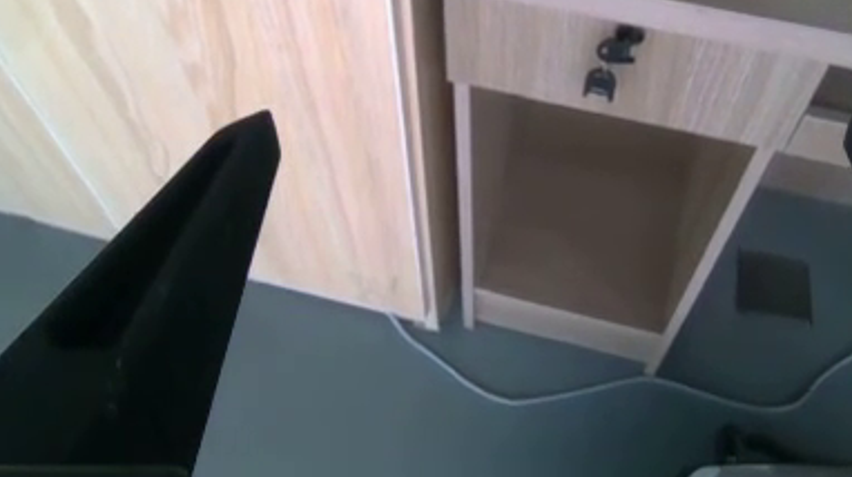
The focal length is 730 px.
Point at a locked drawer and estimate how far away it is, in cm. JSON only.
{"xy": [701, 85], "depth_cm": 58.3}
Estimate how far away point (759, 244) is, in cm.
119.6
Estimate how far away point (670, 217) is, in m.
1.087
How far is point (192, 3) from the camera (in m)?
0.631
